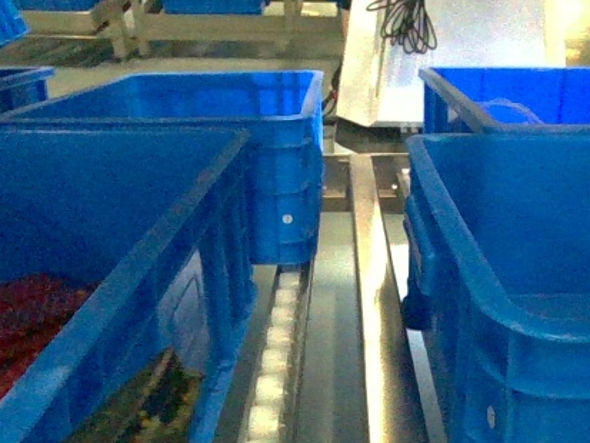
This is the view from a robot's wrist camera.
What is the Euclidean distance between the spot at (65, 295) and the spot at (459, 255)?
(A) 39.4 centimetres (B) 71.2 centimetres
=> A
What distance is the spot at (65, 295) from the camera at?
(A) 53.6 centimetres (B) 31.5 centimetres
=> A
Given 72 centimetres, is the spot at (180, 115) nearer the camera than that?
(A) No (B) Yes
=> A
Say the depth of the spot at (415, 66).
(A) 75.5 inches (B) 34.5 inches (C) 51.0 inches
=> C
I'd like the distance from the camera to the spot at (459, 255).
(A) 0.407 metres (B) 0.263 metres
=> B
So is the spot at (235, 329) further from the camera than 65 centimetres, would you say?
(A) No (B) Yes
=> A
